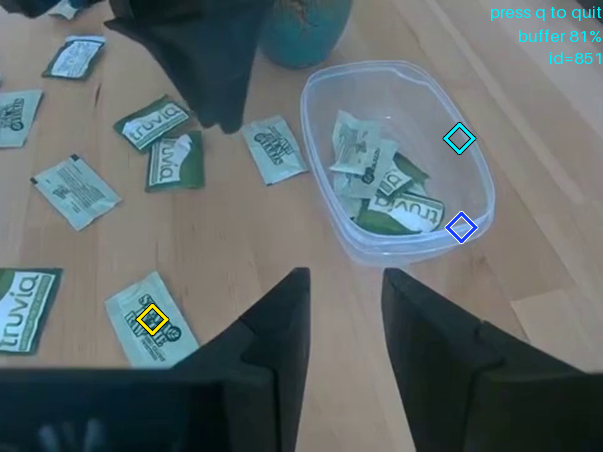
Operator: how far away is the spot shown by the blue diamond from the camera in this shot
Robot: 20.9 centimetres
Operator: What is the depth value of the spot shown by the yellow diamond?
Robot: 23.0 centimetres
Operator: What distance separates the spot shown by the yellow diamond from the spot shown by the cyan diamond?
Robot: 21.9 centimetres
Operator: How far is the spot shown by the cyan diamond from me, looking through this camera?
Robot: 26.3 centimetres
